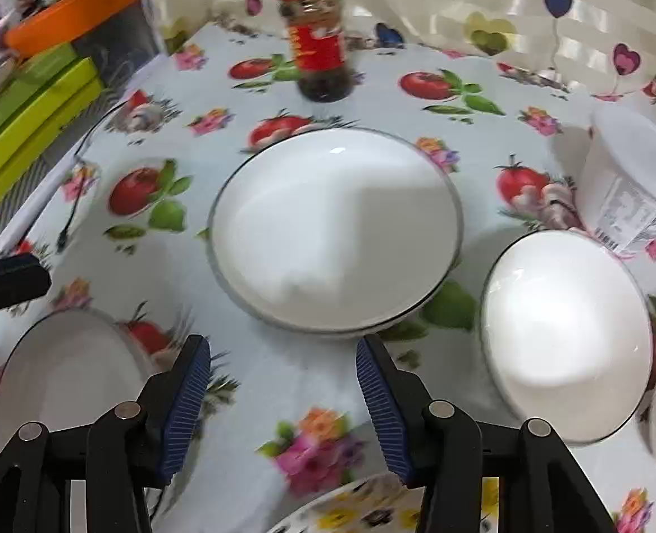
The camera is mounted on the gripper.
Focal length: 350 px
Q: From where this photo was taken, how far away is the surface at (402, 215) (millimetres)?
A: Around 260 mm
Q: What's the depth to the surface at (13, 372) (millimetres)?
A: Around 172 mm
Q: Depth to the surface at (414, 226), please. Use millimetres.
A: Around 250 mm
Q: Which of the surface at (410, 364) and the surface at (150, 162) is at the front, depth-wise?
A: The surface at (410, 364)
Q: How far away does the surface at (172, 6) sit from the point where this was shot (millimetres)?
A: Around 351 mm
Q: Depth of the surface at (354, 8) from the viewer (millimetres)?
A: Around 384 mm
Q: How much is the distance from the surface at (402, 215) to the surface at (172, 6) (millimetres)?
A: Around 436 mm
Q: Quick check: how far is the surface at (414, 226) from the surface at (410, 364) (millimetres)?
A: Around 101 mm
